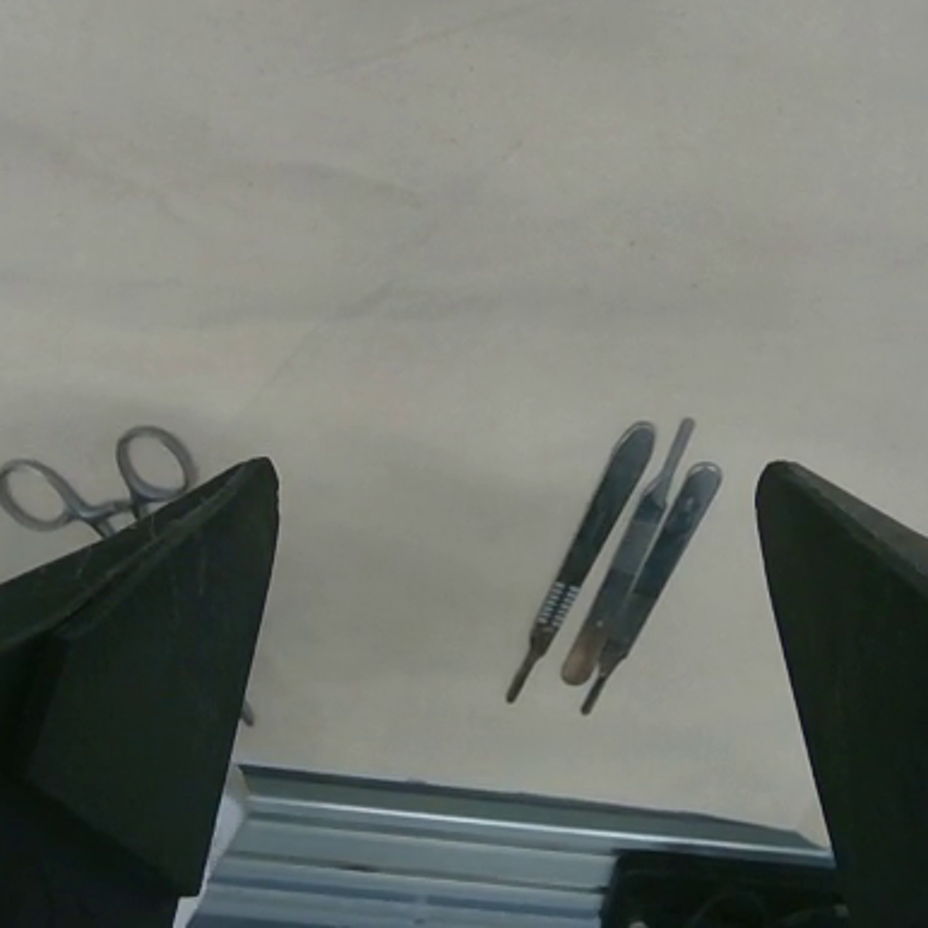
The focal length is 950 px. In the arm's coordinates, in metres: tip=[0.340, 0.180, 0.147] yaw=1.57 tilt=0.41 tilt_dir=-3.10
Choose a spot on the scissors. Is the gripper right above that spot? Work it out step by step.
Scissors: pixel (138, 489)
Spot straight below the gripper: (529, 216)
Error right in the image ≈ -0.132 m
Error up in the image ≈ -0.097 m
Image right, in the arm's axes = (cos(yaw), sin(yaw)) = (cos(1.57), sin(1.57)) = (0.001, 1.000)
Image up, in the arm's axes = (-sin(yaw), cos(yaw)) = (-1.000, 0.001)
Move = error right × image right + error up × image up = -0.132 × (0.001, 1.000) + (-0.097) × (-1.000, 0.001) = (0.097, -0.132) m
New position = tip + move = (0.340, 0.180) + (0.097, -0.132) = (0.437, 0.048) m
Distance to move = √(0.097² + (-0.132)²) = 0.164 m
Lined up (within 0.02 m)? 0.164 ≥ 0.02, so no
